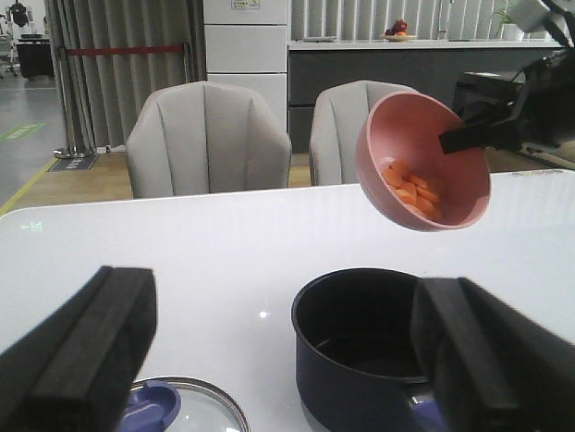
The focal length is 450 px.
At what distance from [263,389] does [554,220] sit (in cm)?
65.7

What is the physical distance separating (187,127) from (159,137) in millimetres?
94

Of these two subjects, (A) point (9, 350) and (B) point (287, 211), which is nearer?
(A) point (9, 350)

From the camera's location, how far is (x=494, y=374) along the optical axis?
82mm

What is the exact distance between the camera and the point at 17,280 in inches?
25.32

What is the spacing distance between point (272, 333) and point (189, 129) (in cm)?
95.1

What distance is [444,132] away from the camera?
416 mm

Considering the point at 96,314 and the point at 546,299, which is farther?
the point at 546,299

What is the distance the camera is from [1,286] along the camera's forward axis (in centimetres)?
63.1

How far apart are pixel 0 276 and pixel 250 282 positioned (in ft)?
1.17

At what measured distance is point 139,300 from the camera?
0.10 metres

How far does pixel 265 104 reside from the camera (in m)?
1.39

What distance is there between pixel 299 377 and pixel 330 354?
0.08 m

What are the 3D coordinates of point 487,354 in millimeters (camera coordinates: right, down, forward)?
(37, 26, 86)

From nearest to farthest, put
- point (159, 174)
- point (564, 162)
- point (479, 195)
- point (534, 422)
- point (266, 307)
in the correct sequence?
point (534, 422) → point (479, 195) → point (266, 307) → point (159, 174) → point (564, 162)

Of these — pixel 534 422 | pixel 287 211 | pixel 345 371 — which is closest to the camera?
pixel 534 422

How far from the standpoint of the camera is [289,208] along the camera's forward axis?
0.88 m

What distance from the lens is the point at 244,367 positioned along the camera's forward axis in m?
0.49

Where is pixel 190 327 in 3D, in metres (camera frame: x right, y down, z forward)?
(-0.116, 0.133, 0.552)

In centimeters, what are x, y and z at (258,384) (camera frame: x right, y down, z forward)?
(-2.9, 16.9, 46.8)

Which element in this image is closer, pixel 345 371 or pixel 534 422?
pixel 534 422

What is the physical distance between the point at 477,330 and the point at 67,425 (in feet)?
0.25

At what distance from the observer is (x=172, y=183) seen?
135.5 cm
